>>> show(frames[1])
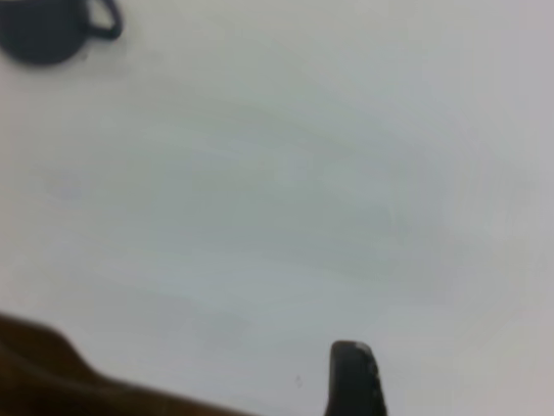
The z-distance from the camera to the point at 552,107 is 0.600 m.
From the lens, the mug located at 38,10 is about 0.513 m away.
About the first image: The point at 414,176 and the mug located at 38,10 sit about 0.349 m from each other.
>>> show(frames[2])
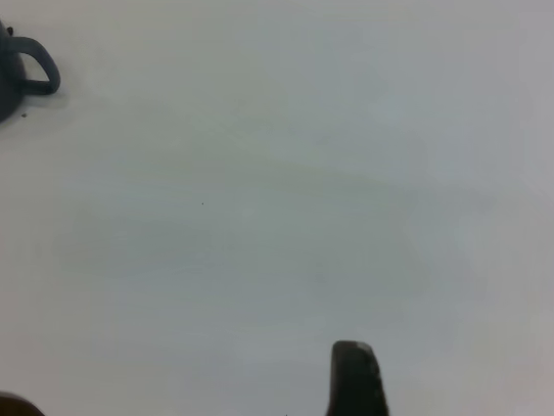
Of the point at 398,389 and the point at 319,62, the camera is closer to the point at 398,389.
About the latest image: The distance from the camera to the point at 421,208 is 0.538 m.
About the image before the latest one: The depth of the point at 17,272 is 0.495 m.
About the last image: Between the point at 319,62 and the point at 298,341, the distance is 0.284 m.
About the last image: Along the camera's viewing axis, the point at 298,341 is 0.473 m out.
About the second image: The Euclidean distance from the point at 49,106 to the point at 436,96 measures 0.363 m.
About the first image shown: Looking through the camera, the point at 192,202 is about 0.532 m away.
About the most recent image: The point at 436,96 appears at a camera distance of 0.600 m.
